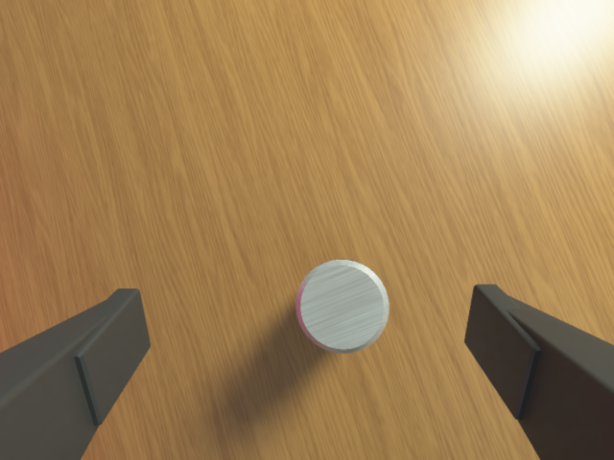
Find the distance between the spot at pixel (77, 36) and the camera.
430 millimeters

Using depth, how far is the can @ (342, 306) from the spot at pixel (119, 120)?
351 millimeters

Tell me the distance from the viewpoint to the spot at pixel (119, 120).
414 millimeters

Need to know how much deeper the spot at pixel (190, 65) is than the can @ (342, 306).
164 millimeters

